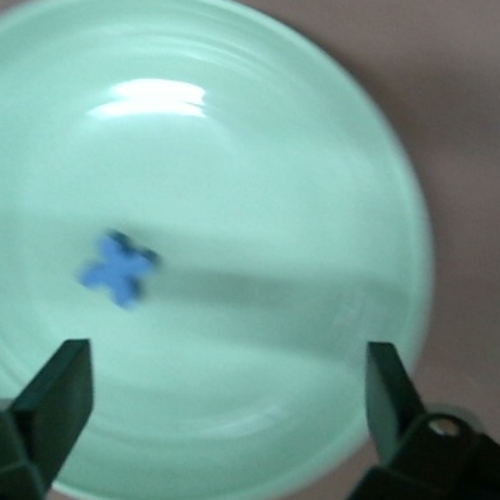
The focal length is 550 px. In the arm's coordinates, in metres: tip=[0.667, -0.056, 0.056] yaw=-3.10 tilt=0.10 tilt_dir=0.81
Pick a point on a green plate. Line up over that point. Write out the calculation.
Green plate: at (371, 179)
Going straight down, the gripper lands at: (245, 309)
Offset right in the image: about 0.047 m
Offset up in the image: about 0.054 m
Image right, in the arm's axes = (cos(yaw), sin(yaw)) = (cos(-3.10), sin(-3.10)) = (-0.999, -0.042)
Image up, in the arm's axes = (-sin(yaw), cos(yaw)) = (0.042, -0.999)
Move = offset right * image right + offset up * image up = 0.047 * (-0.999, -0.042) + 0.054 * (0.042, -0.999) = (-0.045, -0.056) m
Target = tip + move = (0.667, -0.056) + (-0.045, -0.056) = (0.622, -0.112) m
Length of the move = sqrt((-0.045)^2 + (-0.056)^2) = 0.072 m
Lined up already (within 0.02 m)? 0.072 >= 0.02, so no
